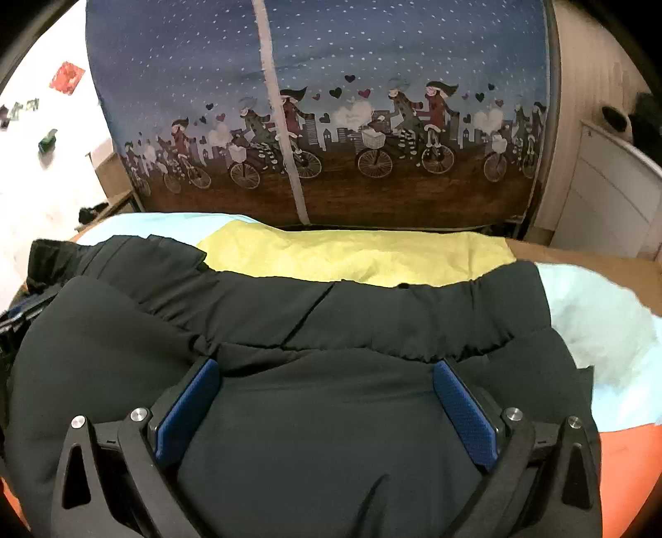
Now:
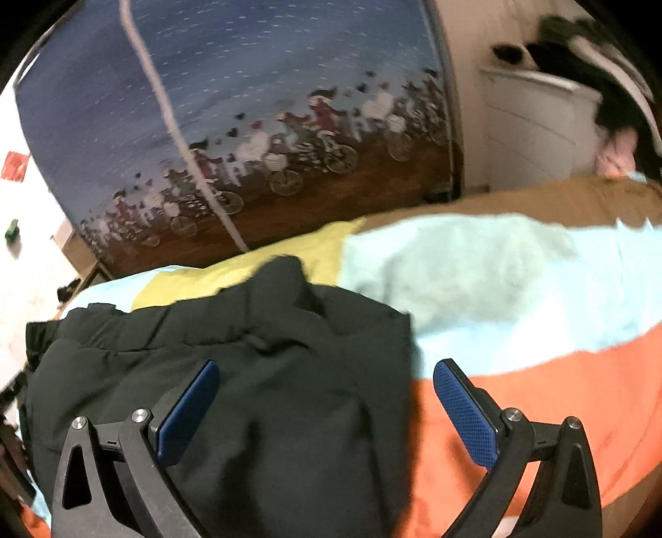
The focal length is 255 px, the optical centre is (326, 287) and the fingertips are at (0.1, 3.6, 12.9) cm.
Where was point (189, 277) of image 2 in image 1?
[276, 237]
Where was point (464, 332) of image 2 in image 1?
[598, 392]
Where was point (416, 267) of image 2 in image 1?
[581, 318]
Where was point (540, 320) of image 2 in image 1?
[640, 392]
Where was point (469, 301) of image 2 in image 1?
[607, 365]
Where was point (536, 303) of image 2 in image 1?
[640, 378]
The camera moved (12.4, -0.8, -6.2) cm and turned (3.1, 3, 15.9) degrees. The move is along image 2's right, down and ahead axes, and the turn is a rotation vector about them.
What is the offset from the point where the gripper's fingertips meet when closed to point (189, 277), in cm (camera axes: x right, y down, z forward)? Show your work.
Match in image 1: (276, 237)
Lens distortion: too large to triangulate
Depth by eye ≈ 31.2 cm
Right of the camera ≈ -18.7 cm
Down from the camera ≈ -1.4 cm
From the fingertips = (right, down, depth) − fingertips = (-18.7, -1.4, 31.2) − (0.1, 3.6, 12.9) = (-18.8, -5.0, 18.3) cm
Between the fingers? no
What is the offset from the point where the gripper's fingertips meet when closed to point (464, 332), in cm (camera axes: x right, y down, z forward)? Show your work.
Match in image 1: (598, 392)
Lens distortion: too large to triangulate
Depth by eye ≈ 16.3 cm
Right of the camera ≈ 10.0 cm
Down from the camera ≈ 3.3 cm
From the fingertips = (right, down, depth) − fingertips = (10.0, 3.3, 16.3) − (0.1, 3.6, 12.9) = (9.9, -0.3, 3.4) cm
Between the fingers? no
